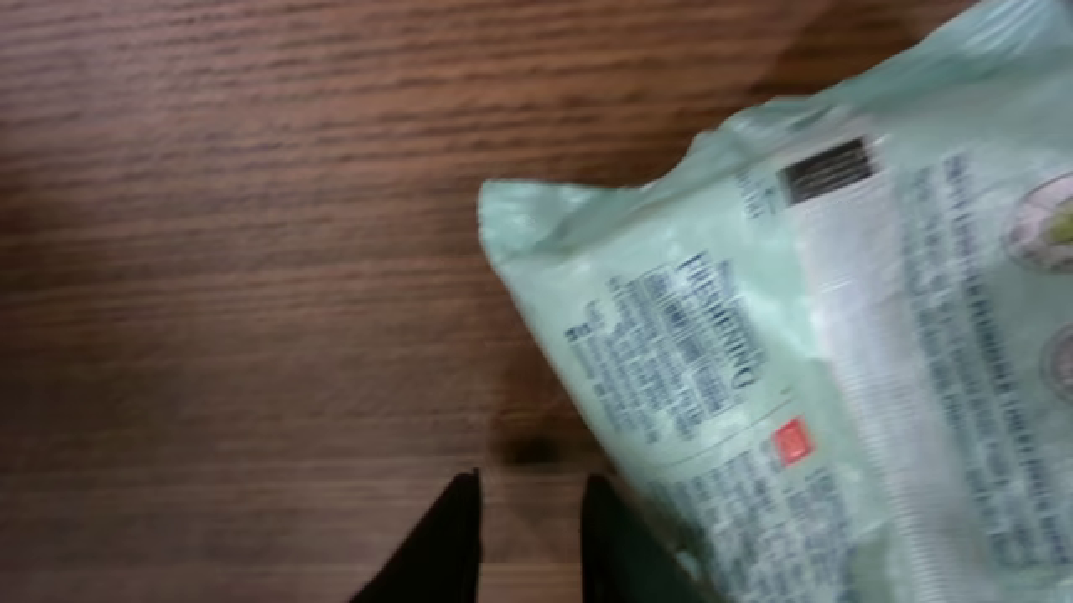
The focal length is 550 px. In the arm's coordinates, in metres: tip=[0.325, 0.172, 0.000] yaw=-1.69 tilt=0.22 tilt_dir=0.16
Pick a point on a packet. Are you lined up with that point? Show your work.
Packet: at (795, 307)
Where the gripper would land: (534, 463)
Offset right in the image ≈ 0.036 m
Offset up in the image ≈ 0.038 m
Image right, in the arm's axes = (cos(yaw), sin(yaw)) = (cos(-1.69), sin(-1.69)) = (-0.119, -0.993)
Image up, in the arm's axes = (-sin(yaw), cos(yaw)) = (0.993, -0.119)
Move = offset right × image right + offset up × image up = 0.036 × (-0.119, -0.993) + 0.038 × (0.993, -0.119) = (0.033, -0.040) m
New position = tip + move = (0.325, 0.172) + (0.033, -0.040) = (0.358, 0.132) m
Distance to move = √(0.033² + (-0.040)²) = 0.052 m
Lined up (within 0.02 m)? 0.052 ≥ 0.02, so no
